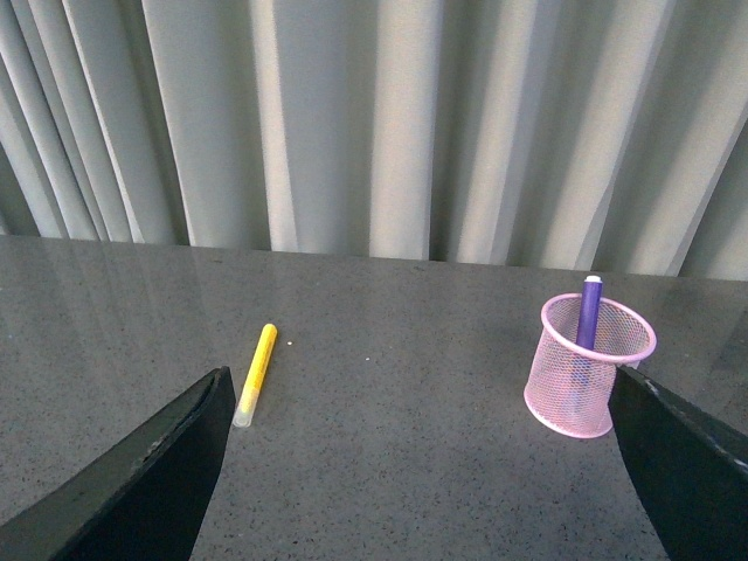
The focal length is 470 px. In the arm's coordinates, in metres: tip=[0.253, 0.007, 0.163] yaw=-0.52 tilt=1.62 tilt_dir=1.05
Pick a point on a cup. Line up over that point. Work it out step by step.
Cup: pixel (584, 381)
Spot straight below the gripper: below the image
Gap right in the image ≈ 0.165 m
Gap up in the image ≈ 0.213 m
Image right, in the arm's axes = (cos(yaw), sin(yaw)) = (cos(-0.52), sin(-0.52)) = (0.868, -0.497)
Image up, in the arm's axes = (-sin(yaw), cos(yaw)) = (0.497, 0.868)
Move = gap right × image right + gap up × image up = 0.165 × (0.868, -0.497) + 0.213 × (0.497, 0.868) = (0.249, 0.103) m
Target = tip + move = (0.253, 0.007) + (0.249, 0.103) = (0.502, 0.110) m
Length of the move = √(0.249² + 0.103²) = 0.269 m
Lined up before the move (within 0.02 m)? 0.269 ≥ 0.02, so no
